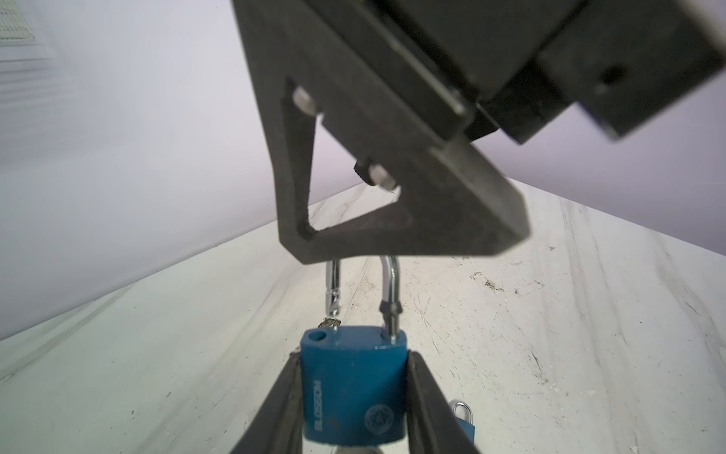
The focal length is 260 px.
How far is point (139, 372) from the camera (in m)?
0.316
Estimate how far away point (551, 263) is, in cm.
42.7
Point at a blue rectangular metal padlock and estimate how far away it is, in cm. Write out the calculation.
Pixel: (351, 361)
Endpoints: (302, 385), (405, 385)
Span in pixels = 405 - 302 = 103 px
True span ~ 3.5 cm
Distance from the camera = focal length * true span / span in pixels = 260 * 3.5 / 103 = 8.8 cm
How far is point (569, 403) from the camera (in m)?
0.273
